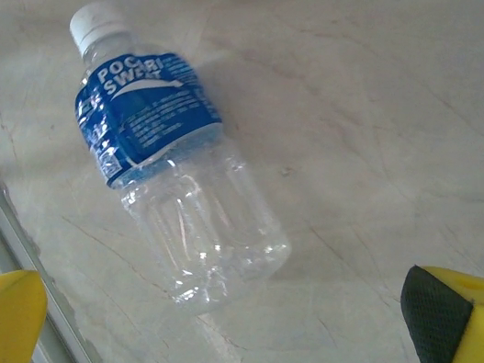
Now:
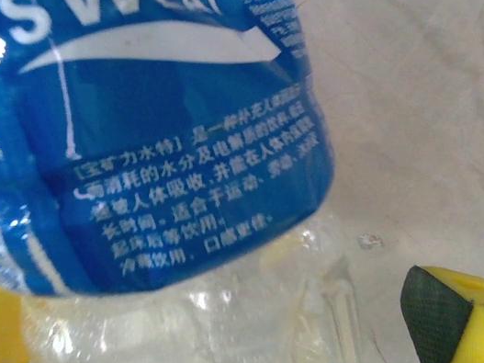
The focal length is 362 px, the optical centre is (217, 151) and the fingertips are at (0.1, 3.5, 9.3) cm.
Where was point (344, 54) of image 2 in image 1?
[240, 87]
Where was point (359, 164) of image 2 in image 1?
[265, 133]
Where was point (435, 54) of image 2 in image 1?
[280, 75]
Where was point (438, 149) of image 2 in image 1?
[300, 115]
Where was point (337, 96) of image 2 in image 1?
[243, 105]
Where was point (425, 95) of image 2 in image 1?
[283, 93]
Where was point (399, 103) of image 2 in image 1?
[272, 100]
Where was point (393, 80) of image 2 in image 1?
[265, 91]
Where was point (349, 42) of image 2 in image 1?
[240, 81]
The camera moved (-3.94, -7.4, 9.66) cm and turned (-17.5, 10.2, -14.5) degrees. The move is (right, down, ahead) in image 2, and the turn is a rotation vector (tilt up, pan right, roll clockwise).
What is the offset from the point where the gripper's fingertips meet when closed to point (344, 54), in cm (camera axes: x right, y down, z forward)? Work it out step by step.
Same point in image 1: (240, 87)
Lens distortion: small
With the camera's turn undone = (240, 87) rotated by (17.5, -10.2, 14.5) degrees = (207, -36)
Parallax in x = 207 - 344 = -137 px
Pixels from centre = 207 - 217 = -10 px
Depth = (focal length * move right - pixels from centre * move ahead) / parallax = (362 * (-3.94) - (-10) * 9.66) / (-137) = (-1426.28 - (-96.6)) / (-137) = -1329.68 / (-137) = 9.7 cm
Right of the camera = (x - centre x) * depth / focal length = (344 - 217) * 9.7 / 362 = 3.4 cm
Down from the camera = (y - centre y) * depth / focal length = (54 - 151) * 9.7 / 362 = -2.6 cm
From the fingertips = (right, down, depth) - fingertips = (3.4, -2.6, 9.7) - (0.1, 3.5, 9.3) = (3.3, -6.1, 0.4) cm
Would the fingertips close on that exact spot? no
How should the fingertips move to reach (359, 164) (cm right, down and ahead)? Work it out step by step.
Same point in image 1: (265, 133)
Lens distortion: small
With the camera's turn undone = (265, 133) rotated by (17.5, -10.2, 14.5) degrees = (219, 24)
Parallax in x = 219 - 359 = -140 px
Pixels from centre = 219 - 217 = 2 px
Depth = (focal length * move right - pixels from centre * move ahead) / parallax = (362 * (-3.94) - 2 * 9.66) / (-140) = (-1426.28 - 19.32) / (-140) = -1445.6 / (-140) = 10.3 cm
Right of the camera = (x - centre x) * depth / focal length = (359 - 217) * 10.3 / 362 = 4.0 cm
Down from the camera = (y - centre y) * depth / focal length = (164 - 151) * 10.3 / 362 = 0.4 cm
From the fingertips = (right, down, depth) - fingertips = (4.0, 0.4, 10.3) - (0.1, 3.5, 9.3) = (3.9, -3.1, 1.0) cm
Would the fingertips close on that exact spot? no
